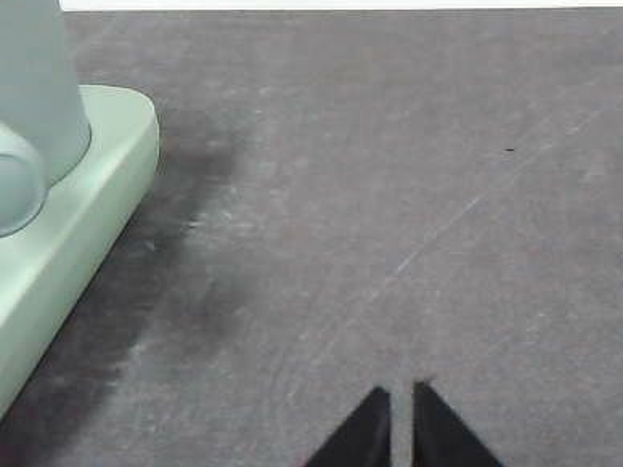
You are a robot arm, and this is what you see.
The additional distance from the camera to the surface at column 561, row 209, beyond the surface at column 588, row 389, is 10.7 centimeters.
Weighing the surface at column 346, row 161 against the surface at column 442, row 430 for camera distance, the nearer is the surface at column 442, row 430.
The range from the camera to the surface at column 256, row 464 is 25.8 centimeters.
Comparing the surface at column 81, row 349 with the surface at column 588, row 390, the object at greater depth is the surface at column 81, row 349.
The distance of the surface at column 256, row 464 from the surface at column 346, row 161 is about 22.4 centimeters.
